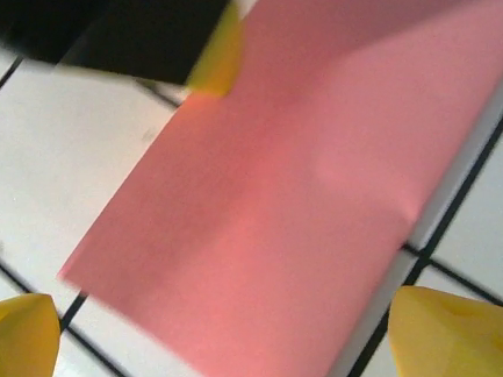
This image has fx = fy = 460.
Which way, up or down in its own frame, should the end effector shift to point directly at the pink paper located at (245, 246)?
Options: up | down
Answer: down
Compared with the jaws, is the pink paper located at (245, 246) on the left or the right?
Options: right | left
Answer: right
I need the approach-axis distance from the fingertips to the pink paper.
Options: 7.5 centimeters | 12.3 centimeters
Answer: 7.5 centimeters
